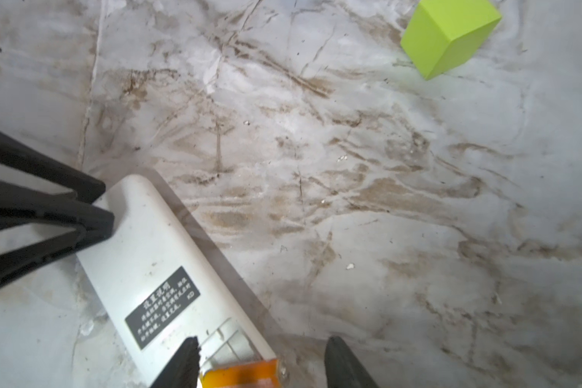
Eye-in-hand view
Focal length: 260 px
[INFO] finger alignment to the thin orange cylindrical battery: left by 0.1 inches / down by 0.8 inches
